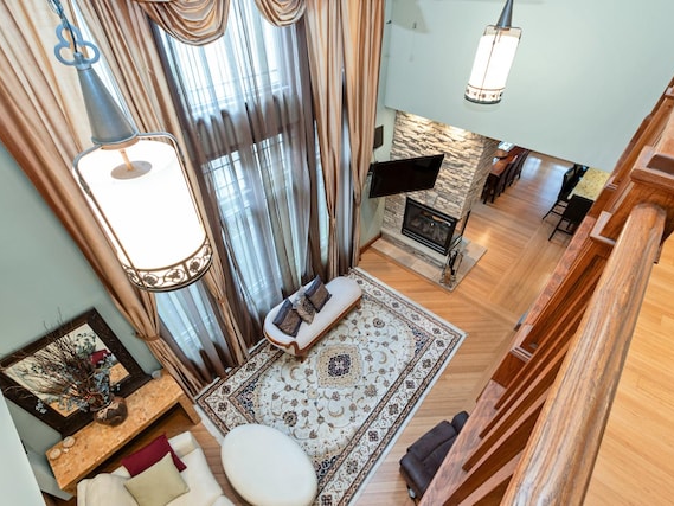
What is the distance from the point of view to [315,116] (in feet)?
10.0

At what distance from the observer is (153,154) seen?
1022mm

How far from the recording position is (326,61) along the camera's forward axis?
282cm

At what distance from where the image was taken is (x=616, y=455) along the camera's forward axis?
113 cm

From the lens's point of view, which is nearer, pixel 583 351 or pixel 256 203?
pixel 583 351

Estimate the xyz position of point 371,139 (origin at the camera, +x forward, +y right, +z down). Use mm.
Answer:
(3806, 379, -1254)

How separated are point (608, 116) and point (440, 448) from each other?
2.96 m

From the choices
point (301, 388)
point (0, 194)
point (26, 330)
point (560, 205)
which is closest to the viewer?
point (0, 194)

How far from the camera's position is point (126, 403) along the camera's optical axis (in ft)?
9.47

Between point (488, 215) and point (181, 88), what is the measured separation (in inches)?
207

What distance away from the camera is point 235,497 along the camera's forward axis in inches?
115

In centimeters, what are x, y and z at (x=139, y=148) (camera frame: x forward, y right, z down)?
(104, -59, -31)

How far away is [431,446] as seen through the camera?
2.80 metres

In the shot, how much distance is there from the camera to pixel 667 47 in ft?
7.71

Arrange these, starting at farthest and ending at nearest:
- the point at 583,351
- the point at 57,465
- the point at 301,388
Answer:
the point at 301,388 > the point at 57,465 > the point at 583,351

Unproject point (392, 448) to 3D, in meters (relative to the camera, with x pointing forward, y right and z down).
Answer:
(3.20, 0.52, 1.81)

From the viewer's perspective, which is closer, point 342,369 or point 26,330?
point 26,330

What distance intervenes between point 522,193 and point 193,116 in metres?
6.13

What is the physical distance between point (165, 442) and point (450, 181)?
402 cm

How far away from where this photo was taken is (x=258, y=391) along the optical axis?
3.57 metres

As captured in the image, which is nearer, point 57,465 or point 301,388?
point 57,465

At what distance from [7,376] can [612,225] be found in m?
3.18

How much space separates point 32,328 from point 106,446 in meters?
1.12
